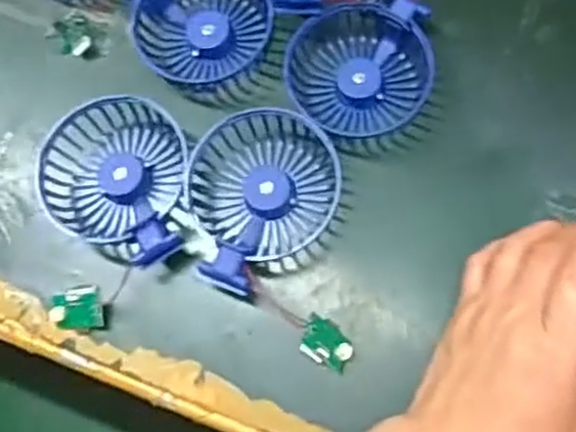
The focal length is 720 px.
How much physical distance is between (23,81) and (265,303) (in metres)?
0.219

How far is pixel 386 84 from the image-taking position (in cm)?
44.9

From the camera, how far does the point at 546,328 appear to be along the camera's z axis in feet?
1.117

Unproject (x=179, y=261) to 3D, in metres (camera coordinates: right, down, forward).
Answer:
(-0.065, 0.026, 0.451)

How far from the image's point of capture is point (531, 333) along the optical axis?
34.5 centimetres

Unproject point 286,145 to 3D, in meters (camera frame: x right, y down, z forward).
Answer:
(0.000, -0.044, 0.442)

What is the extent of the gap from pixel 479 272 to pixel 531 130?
0.100 meters

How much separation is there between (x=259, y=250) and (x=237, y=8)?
16.2cm

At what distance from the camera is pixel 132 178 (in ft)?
1.450

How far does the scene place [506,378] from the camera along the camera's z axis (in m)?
0.346

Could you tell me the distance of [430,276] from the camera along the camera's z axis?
1.484 ft

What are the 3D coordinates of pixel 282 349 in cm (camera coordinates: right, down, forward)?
(-0.2, 7.5, 43.2)

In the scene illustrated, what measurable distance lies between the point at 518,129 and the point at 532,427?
0.569 feet

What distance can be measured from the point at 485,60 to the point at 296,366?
0.218m

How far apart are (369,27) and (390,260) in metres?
0.149

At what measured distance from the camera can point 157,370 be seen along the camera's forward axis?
0.429 meters

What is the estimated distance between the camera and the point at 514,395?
34.4 centimetres

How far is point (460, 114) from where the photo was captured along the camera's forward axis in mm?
431
